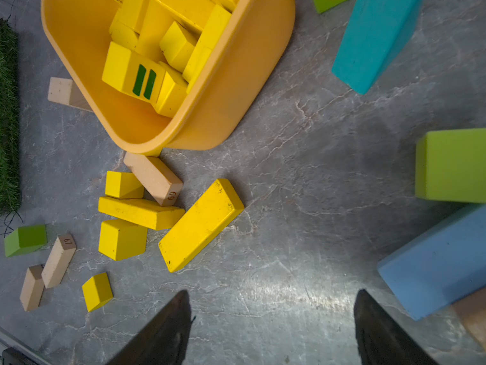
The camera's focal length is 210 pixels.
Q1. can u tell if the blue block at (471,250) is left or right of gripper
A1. right

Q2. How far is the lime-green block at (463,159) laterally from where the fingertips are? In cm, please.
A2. 8.4 centimetres right

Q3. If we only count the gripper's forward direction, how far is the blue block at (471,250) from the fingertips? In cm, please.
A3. 1.7 centimetres

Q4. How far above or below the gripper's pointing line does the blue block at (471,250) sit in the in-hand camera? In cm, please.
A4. 1.4 centimetres up

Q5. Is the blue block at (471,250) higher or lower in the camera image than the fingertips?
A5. higher

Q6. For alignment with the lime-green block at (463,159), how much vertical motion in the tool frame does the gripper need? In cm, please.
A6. 5.4 centimetres up

